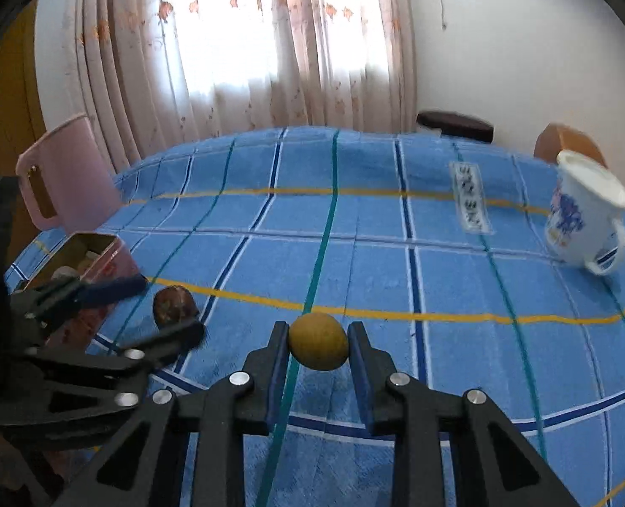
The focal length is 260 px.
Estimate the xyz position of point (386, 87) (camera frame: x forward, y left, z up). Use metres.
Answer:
(1.615, -0.556, 1.272)

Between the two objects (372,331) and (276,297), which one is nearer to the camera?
(372,331)

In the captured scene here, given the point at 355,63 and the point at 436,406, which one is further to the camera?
the point at 355,63

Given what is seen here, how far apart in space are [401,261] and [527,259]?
13.2 centimetres

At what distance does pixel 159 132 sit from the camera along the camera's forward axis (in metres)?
0.83

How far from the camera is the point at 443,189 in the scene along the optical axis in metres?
0.25

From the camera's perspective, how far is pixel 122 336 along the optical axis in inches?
6.51

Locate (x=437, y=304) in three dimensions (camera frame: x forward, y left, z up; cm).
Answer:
(16.2, -8.6, -3.5)

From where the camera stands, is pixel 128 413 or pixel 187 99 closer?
pixel 128 413

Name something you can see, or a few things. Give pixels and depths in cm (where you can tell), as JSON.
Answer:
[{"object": "pink jug", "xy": [66, 170]}, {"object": "dark fruit", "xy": [174, 305], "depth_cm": 15.6}, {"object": "tin", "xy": [90, 250]}, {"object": "small yellow-brown fruit", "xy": [318, 342], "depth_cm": 10.3}]

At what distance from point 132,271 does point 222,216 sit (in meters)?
0.12

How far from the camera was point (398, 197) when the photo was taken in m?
0.27

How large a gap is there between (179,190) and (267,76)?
3.528 ft

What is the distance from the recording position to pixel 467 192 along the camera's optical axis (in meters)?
0.24

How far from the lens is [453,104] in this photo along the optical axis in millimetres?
1741

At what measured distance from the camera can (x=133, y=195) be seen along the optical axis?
1.308 feet

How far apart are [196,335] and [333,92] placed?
5.333 feet

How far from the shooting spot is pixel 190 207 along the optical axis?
32.0cm
